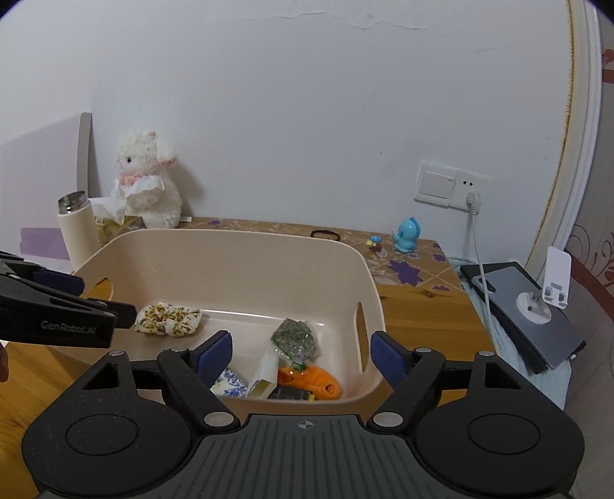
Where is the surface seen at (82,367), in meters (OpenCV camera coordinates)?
(-0.157, 0.069, 0.146)

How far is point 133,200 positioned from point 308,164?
1.159ft

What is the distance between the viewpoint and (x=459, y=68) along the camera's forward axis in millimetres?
408

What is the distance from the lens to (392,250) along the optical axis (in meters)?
0.555

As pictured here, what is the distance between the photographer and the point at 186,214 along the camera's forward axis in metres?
0.633

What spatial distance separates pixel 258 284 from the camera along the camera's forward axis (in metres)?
0.344

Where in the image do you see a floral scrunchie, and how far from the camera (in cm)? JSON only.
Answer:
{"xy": [169, 319], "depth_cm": 32.0}

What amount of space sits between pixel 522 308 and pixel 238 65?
75.2 cm

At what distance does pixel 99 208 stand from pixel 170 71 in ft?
1.051

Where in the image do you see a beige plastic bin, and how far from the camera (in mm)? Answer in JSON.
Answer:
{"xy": [246, 250], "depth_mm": 324}

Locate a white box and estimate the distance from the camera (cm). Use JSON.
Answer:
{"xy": [265, 374], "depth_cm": 24.9}

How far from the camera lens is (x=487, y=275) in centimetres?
55.6

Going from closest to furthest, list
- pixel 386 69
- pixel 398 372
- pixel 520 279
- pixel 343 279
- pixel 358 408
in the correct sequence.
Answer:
pixel 398 372, pixel 358 408, pixel 343 279, pixel 386 69, pixel 520 279

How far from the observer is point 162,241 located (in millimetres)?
318

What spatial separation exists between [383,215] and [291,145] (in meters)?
0.247

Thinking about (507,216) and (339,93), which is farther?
(507,216)

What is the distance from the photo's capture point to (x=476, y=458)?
0.130ft

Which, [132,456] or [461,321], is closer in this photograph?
[132,456]

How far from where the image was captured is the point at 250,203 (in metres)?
0.610

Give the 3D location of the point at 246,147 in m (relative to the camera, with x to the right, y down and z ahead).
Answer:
(-0.123, -0.249, 0.541)

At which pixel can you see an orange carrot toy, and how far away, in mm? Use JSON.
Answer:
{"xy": [311, 380], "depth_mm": 263}

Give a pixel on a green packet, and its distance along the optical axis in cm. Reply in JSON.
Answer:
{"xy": [294, 338], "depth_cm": 31.0}
